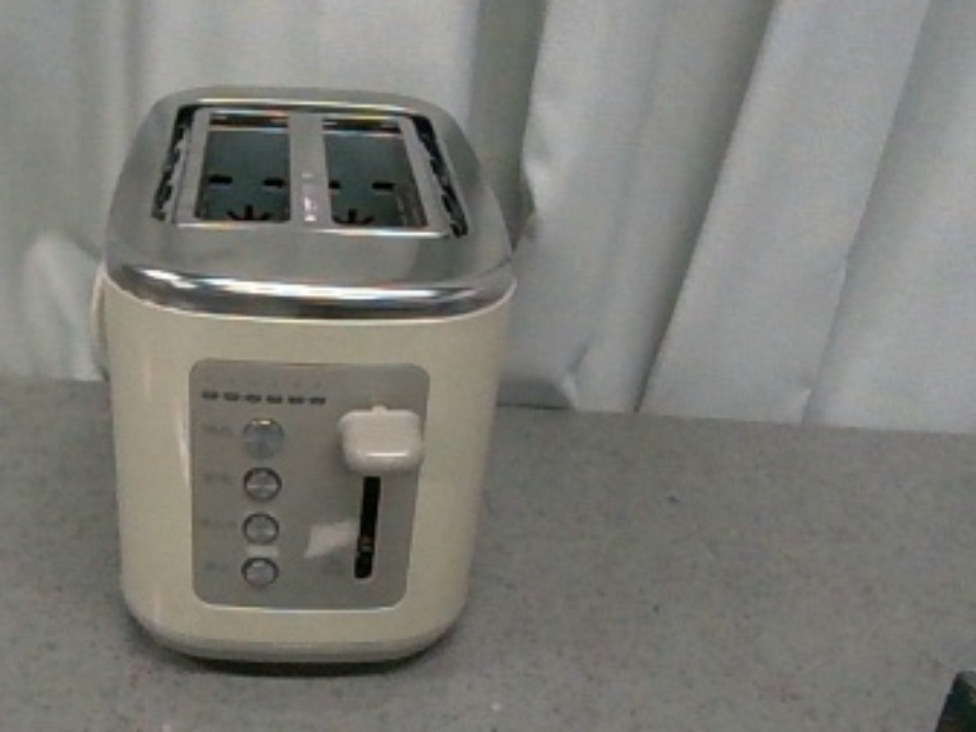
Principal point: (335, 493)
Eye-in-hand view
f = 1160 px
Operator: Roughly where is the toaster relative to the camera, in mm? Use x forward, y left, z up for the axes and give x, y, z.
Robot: [391, 12, 60]
